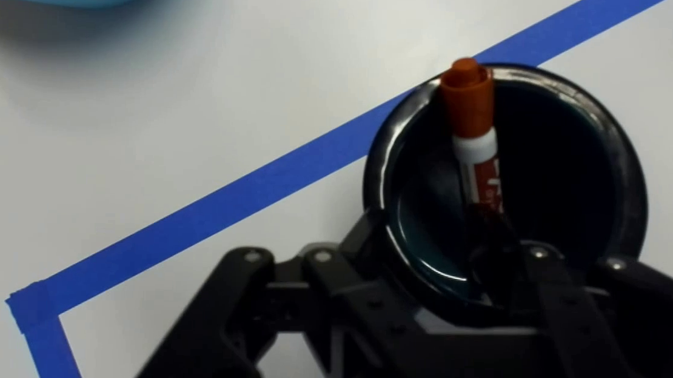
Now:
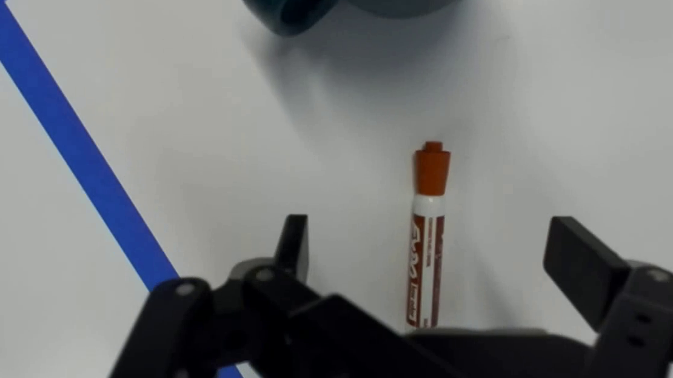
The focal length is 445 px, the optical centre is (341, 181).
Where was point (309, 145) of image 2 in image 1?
out of view
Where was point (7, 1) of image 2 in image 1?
[61, 315]
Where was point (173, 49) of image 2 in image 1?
hidden
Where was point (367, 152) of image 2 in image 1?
out of view
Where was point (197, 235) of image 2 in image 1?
out of view
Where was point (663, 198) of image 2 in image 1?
out of view
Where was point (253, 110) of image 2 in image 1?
out of view
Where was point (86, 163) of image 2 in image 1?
out of view
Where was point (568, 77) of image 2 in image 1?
out of view
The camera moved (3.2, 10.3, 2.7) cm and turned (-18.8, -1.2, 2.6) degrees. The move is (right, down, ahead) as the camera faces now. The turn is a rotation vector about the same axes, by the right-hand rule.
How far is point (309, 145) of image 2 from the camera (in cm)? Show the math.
In image 1: out of view, so can't triangulate
Depth ≈ 25.4 cm
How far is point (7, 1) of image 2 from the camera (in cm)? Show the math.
In image 1: (61, 315)
Lens distortion: small
With the camera's turn undone = (61, 315) rotated by (18.8, 1.2, -2.6) degrees = (89, 176)
Parallax in y = 176 − 1 = 175 px
Pixels from centre = 176 − 181 = -5 px
Depth = (focal length × move down − pixels from centre × move ahead) / parallax = (445 × 10.3 − (-5) × 2.7) / 175 = (4583.5 − (-13.5)) / 175 = 4597 / 175 = 26.3 cm
